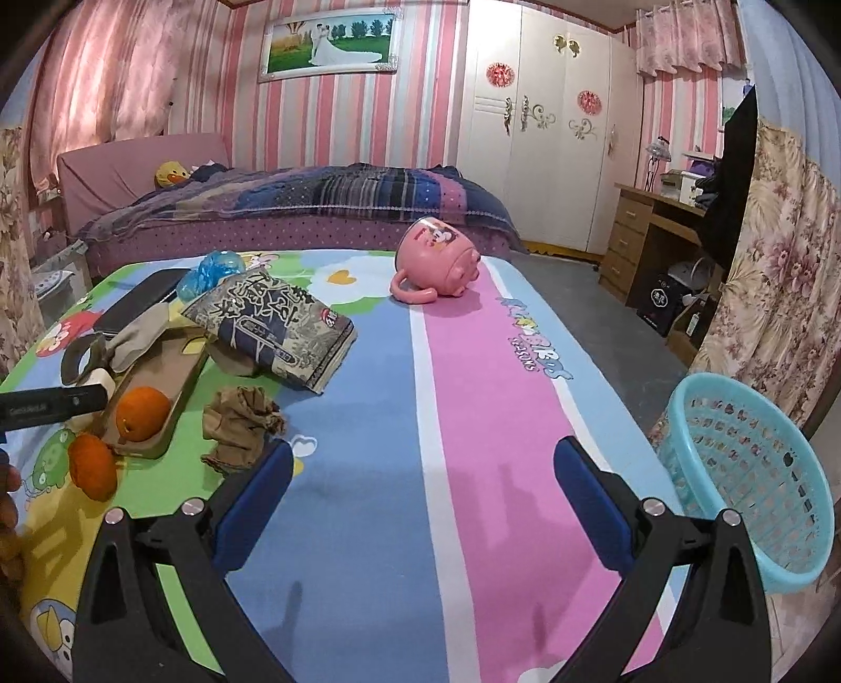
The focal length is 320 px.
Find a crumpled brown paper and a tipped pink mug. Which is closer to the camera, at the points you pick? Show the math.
Crumpled brown paper: pixel (239, 426), depth: about 15.0 cm
Tipped pink mug: pixel (439, 260), depth: about 32.0 cm
Compare the depths: 15.0 < 32.0
Closer to the camera: crumpled brown paper
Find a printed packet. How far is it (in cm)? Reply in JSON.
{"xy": [274, 326], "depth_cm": 21.4}
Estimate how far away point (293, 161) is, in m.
2.535
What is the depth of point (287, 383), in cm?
21.6
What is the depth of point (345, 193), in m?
1.008
